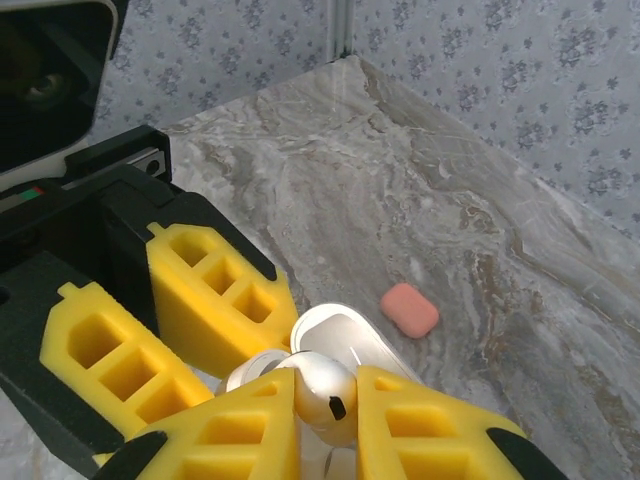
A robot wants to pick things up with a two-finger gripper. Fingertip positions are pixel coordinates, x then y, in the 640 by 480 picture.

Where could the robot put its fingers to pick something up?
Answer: [[387, 331], [428, 297]]

